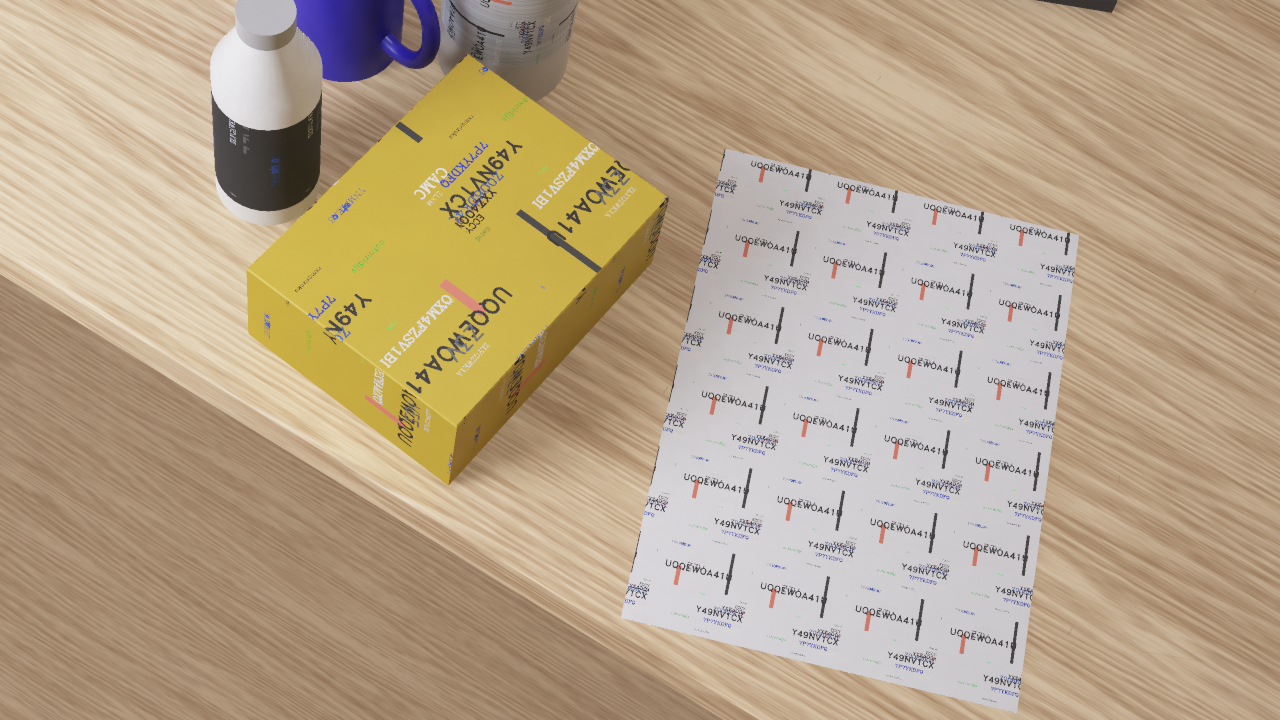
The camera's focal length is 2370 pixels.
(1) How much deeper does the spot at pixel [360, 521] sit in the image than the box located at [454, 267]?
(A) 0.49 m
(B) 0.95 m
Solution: B
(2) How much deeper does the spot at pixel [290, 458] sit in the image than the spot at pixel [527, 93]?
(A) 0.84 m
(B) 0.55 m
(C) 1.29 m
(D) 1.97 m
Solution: A
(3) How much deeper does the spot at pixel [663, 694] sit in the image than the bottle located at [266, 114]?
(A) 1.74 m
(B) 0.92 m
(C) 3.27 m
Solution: B
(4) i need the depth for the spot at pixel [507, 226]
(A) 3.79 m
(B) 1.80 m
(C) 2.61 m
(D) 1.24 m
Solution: D
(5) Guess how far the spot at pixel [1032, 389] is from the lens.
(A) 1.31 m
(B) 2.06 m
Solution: A
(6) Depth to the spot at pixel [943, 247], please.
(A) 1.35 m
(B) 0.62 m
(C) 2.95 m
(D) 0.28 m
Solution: A
